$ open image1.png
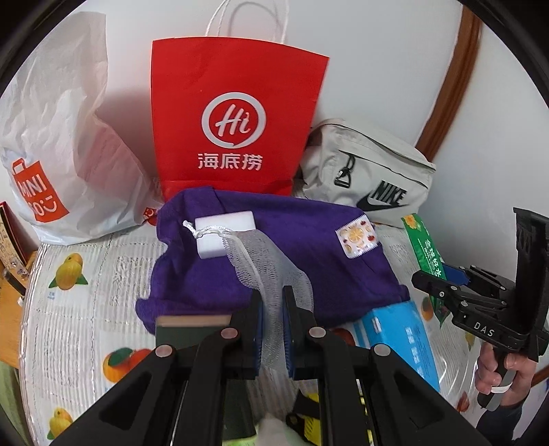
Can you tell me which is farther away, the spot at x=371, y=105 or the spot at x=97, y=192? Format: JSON {"estimate": "spot at x=371, y=105"}
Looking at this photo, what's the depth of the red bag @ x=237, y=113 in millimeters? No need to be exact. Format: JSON {"estimate_mm": 238}
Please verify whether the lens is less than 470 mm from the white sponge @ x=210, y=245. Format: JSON {"estimate": true}
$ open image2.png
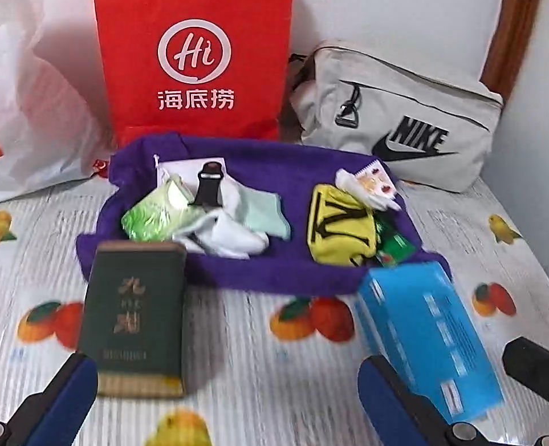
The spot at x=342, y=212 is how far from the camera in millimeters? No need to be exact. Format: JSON {"estimate_mm": 394}
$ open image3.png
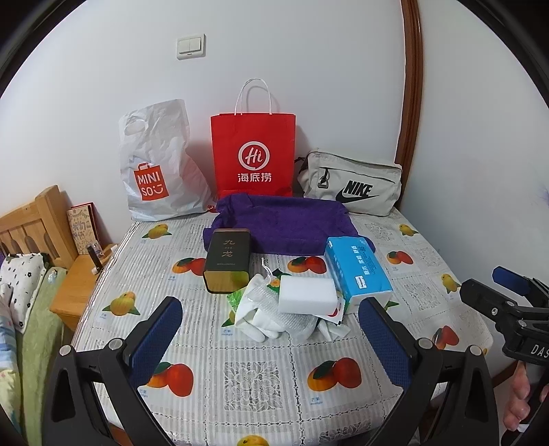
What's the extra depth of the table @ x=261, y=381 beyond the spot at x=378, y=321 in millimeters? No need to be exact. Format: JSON {"estimate_mm": 161}
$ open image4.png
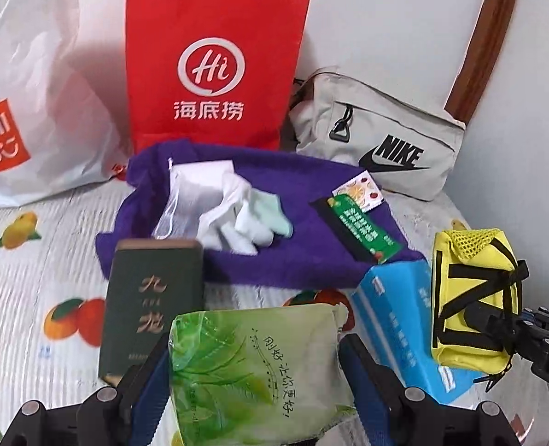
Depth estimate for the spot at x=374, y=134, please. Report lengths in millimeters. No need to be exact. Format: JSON {"estimate_mm": 428}
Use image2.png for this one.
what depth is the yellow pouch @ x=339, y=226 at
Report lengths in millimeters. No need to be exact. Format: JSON {"estimate_mm": 375}
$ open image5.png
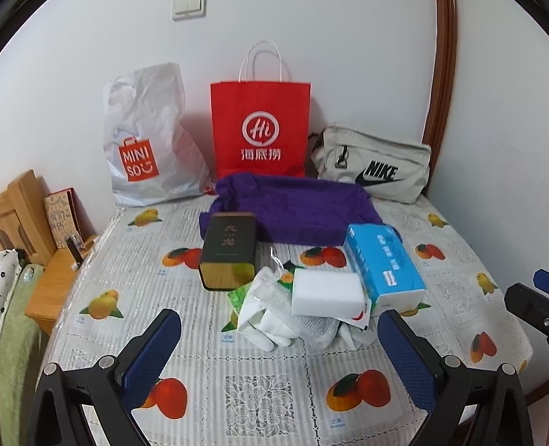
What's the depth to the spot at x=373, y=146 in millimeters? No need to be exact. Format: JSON {"estimate_mm": 560}
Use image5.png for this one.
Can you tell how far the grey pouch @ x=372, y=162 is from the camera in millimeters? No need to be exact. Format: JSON {"estimate_mm": 560}
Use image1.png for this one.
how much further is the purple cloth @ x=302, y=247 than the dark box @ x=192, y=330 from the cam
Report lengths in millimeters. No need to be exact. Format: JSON {"estimate_mm": 168}
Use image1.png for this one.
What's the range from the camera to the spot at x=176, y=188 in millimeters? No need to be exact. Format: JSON {"estimate_mm": 313}
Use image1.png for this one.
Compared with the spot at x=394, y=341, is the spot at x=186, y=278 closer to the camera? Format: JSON {"estimate": false}
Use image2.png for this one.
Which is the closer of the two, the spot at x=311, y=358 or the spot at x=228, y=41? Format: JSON {"estimate": "spot at x=311, y=358"}
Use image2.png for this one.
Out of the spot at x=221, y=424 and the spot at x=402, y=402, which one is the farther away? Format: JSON {"estimate": "spot at x=221, y=424"}
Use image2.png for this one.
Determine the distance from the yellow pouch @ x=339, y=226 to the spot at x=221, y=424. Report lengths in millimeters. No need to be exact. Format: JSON {"estimate_mm": 233}
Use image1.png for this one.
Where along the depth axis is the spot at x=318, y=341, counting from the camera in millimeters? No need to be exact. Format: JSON {"estimate_mm": 69}
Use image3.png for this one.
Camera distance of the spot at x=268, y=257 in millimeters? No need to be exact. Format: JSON {"estimate_mm": 456}
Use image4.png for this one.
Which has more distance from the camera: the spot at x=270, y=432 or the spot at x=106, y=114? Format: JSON {"estimate": "spot at x=106, y=114"}
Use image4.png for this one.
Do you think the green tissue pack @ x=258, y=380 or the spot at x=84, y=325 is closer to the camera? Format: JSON {"estimate": "green tissue pack @ x=258, y=380"}
